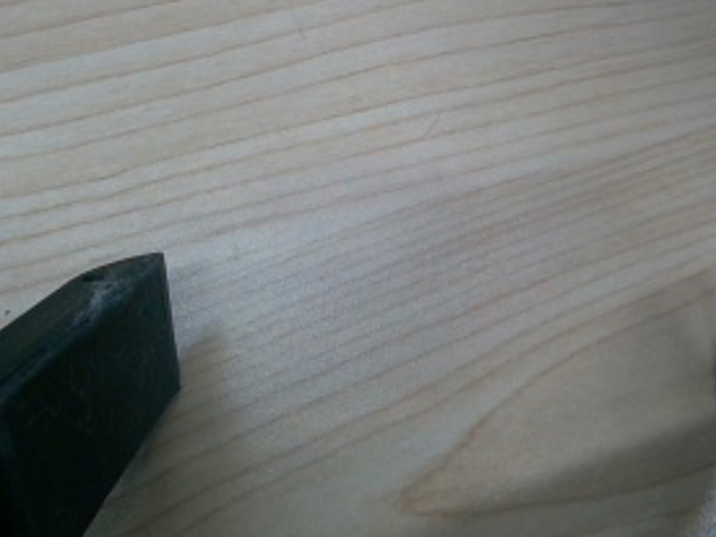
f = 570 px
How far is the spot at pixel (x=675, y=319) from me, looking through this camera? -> It's about 9.8 centimetres away.
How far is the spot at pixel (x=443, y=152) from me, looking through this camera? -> It's about 11.6 centimetres away.
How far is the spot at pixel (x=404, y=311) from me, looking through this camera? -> It's about 10.2 centimetres away.
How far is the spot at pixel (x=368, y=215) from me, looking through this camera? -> It's about 11.1 centimetres away.
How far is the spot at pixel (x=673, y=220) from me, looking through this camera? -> It's about 10.6 centimetres away.
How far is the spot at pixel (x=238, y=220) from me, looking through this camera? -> It's about 11.2 centimetres away.
